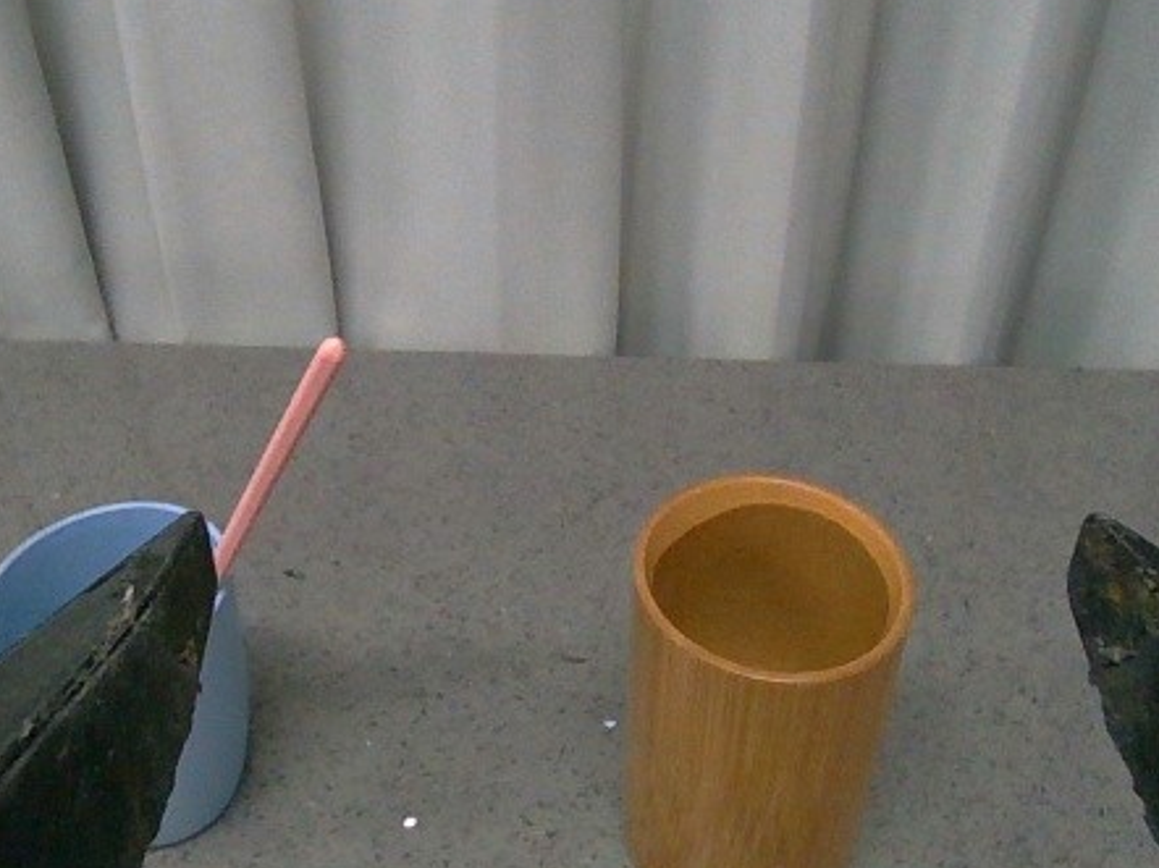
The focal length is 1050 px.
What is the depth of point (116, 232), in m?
0.627
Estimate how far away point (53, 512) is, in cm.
51.9
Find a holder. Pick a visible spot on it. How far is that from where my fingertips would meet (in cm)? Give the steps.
Where the fingertips would meet: at (617, 541), depth ≈ 10.0 cm
Holder: at (764, 701), depth ≈ 28.3 cm
Forward = object depth − fingertip depth = 28.3 − 10.0 = 18.3 cm
Right of the fingertips ≈ 5.4 cm
Down from the fingertips ≈ 8.5 cm
Total distance = √(forward² + right² + down²) = √(18.3² + 5.4² + 8.5²) = 20.9 cm
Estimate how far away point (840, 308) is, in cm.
67.6
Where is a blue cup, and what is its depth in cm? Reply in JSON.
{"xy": [61, 565], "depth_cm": 35.9}
